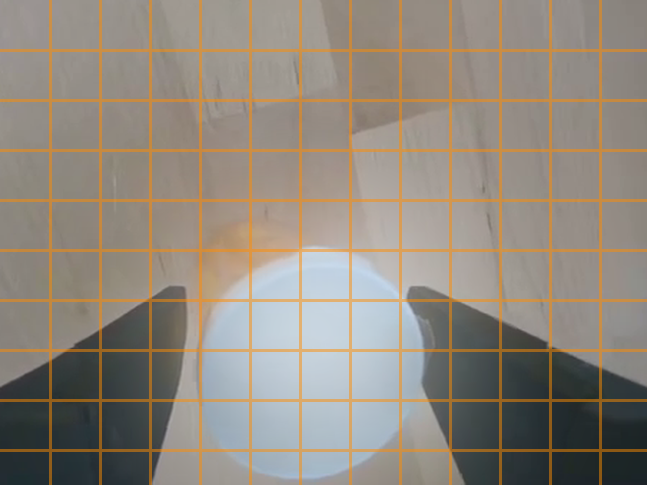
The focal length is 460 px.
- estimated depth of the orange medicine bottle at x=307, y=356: 8.2 centimeters
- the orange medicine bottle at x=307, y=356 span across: 4.2 centimeters
